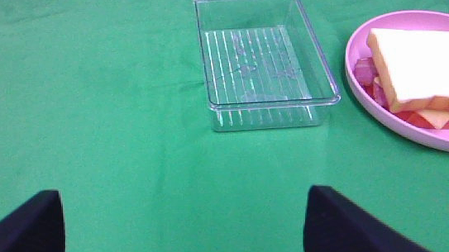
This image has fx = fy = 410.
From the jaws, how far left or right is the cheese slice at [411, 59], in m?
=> right by 0.253
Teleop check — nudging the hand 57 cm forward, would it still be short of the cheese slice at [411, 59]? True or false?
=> false
